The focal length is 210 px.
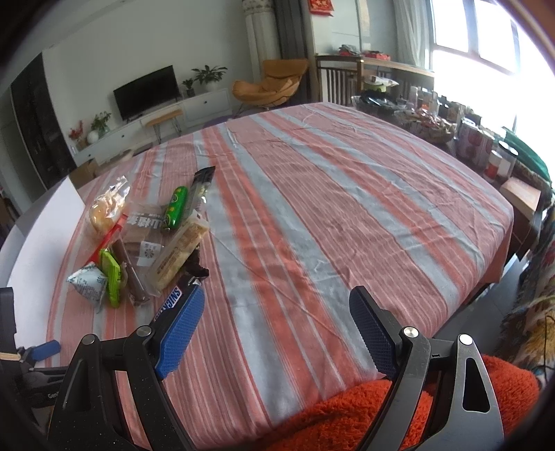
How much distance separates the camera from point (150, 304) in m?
0.194

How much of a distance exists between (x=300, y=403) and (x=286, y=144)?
0.426 meters

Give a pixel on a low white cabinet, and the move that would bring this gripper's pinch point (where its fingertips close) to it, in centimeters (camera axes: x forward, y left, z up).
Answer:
[194, 103], offset (212.1, 101.3, 163.1)

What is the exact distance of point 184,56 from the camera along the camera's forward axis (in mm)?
1887

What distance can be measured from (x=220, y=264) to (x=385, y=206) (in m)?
0.218

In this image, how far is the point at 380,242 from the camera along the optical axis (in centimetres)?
21.6

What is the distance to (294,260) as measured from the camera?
217 millimetres

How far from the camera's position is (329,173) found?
0.324 m

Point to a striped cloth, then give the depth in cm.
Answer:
[312, 207], 26.9 cm

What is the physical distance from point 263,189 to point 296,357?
0.761 ft

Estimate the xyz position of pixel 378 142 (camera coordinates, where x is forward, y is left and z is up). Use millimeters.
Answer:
(398, -226, 190)

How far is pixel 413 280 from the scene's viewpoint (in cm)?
17.7

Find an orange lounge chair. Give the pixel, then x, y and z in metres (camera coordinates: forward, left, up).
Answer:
(273, 85), at (1.836, 0.007, 1.475)

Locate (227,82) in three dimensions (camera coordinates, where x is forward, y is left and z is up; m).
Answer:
(2.323, 0.633, 1.956)

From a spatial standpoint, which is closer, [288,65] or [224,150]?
[224,150]

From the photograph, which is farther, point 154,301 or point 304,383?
point 154,301

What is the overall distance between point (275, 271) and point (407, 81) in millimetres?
3224

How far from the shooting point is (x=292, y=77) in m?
1.887

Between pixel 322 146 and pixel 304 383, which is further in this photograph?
pixel 322 146

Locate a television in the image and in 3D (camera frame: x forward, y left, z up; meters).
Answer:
(147, 90), at (1.977, 1.637, 1.794)

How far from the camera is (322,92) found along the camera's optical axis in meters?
2.027
